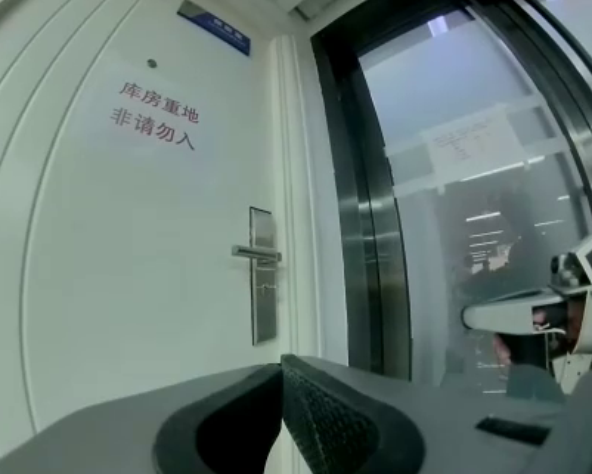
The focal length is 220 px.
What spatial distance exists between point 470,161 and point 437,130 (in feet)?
0.594

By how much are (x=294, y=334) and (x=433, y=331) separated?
51.2 cm

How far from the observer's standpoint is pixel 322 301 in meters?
0.601

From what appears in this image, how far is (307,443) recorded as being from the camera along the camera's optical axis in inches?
3.01

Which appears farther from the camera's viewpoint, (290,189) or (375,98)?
(375,98)

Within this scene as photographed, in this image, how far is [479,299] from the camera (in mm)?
606

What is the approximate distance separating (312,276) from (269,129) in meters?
0.480

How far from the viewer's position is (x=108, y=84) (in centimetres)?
31.7

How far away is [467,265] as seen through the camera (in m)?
0.652

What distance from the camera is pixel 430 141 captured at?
784 mm

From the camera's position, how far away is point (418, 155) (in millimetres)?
811

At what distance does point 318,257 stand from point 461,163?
2.087 ft

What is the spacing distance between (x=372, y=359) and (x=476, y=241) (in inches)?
20.82

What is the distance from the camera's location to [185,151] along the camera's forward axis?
1.437ft

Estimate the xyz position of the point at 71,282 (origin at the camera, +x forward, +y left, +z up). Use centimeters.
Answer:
(23.6, 33.5, -6.4)

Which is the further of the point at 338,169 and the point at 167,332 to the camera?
the point at 338,169

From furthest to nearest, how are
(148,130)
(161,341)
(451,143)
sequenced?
(451,143) > (148,130) > (161,341)

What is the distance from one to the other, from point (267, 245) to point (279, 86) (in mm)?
604

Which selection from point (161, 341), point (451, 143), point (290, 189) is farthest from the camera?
point (451, 143)

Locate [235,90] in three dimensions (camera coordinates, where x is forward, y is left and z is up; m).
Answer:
(0.597, 0.175, 0.446)

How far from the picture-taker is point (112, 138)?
320mm

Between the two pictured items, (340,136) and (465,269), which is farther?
(340,136)

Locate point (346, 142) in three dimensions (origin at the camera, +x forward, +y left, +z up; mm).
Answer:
(905, -214, 400)
